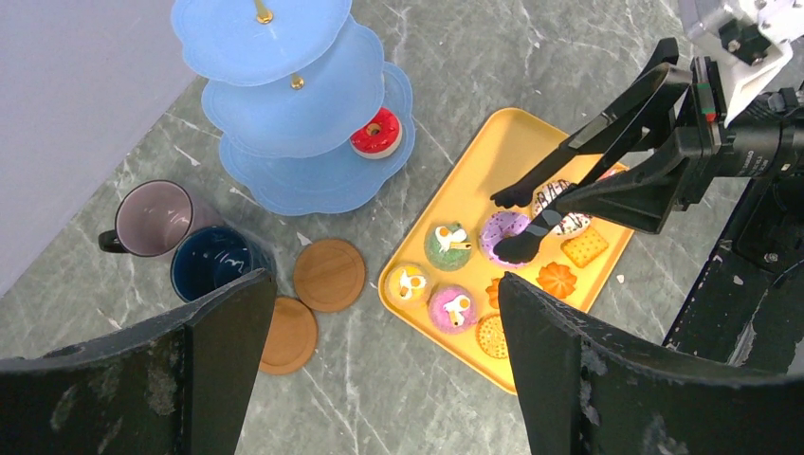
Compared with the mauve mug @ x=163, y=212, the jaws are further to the right in the image.
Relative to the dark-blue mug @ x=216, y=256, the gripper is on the right.
